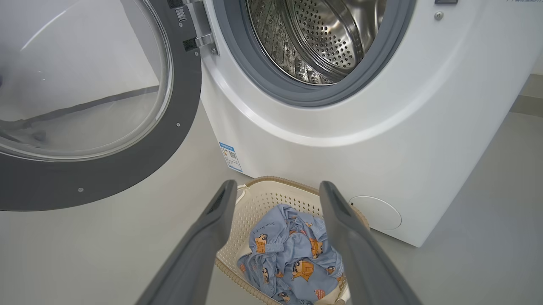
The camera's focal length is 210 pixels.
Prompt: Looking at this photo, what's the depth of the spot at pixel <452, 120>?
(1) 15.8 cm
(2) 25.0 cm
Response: 2

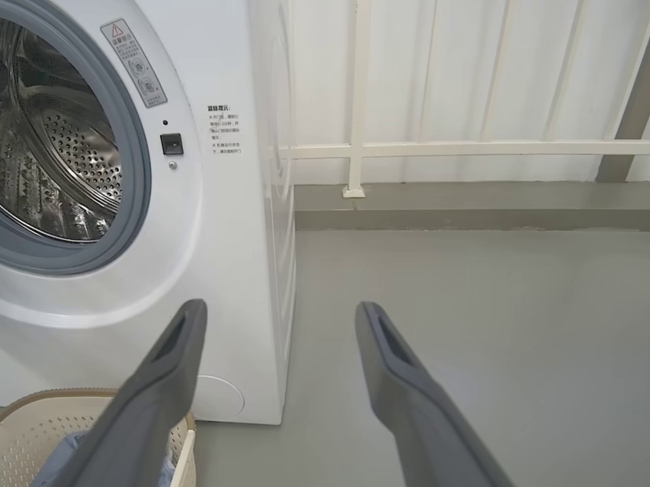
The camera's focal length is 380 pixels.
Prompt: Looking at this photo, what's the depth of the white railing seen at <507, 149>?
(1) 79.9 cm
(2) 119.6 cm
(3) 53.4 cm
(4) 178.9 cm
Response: 2

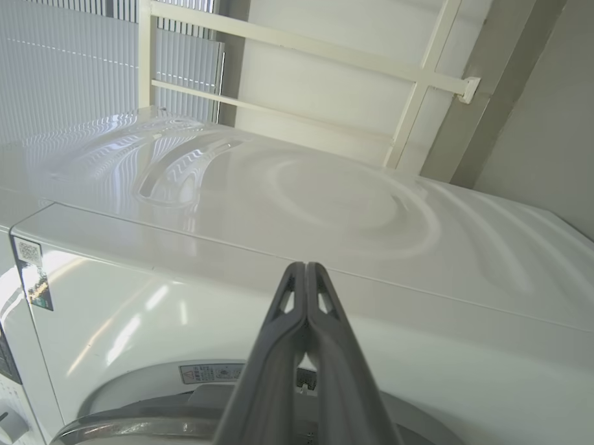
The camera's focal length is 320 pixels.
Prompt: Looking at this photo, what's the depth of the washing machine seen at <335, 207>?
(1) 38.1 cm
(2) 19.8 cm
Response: 1

